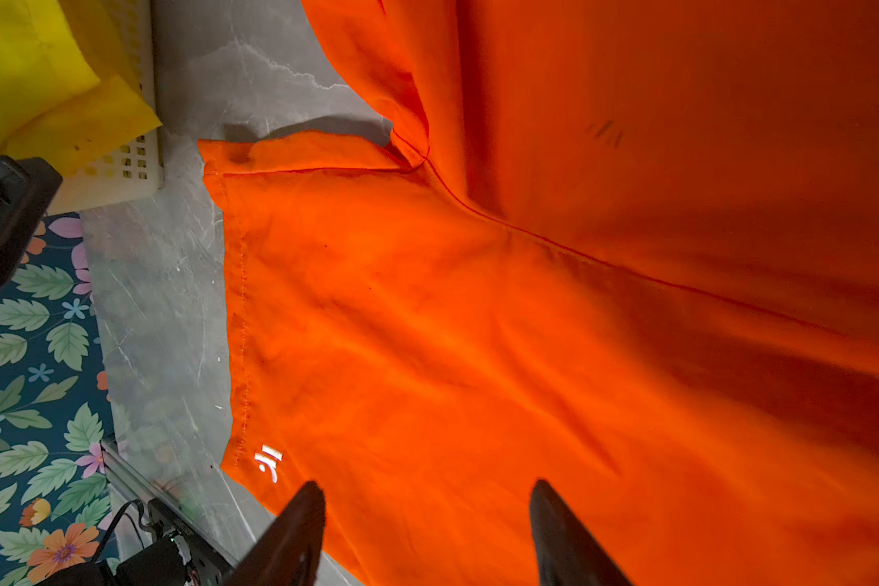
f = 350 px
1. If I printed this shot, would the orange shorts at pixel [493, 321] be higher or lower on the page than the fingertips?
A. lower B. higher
B
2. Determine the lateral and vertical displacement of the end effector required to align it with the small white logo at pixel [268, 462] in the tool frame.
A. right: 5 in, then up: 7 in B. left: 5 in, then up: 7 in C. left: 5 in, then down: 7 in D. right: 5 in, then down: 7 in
C
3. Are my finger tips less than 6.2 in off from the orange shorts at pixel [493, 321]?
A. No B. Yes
B
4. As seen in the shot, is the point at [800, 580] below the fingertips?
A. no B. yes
B
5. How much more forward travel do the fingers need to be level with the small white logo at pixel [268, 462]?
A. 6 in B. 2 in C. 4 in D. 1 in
A
